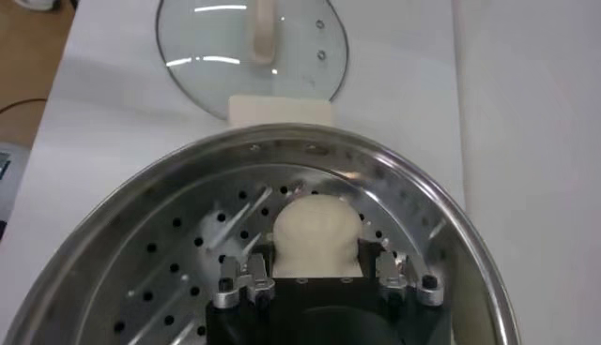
A straight line from point (251, 247) to the bun at (316, 234) would be 2.3 inches long.
distance from point (392, 111) to point (351, 322) is roughly 16.5 inches
The camera depth at the bun at (316, 234) is 9.0 inches.
Comparing how far point (477, 21) and point (351, 322) are from the camera, the farther is point (477, 21).
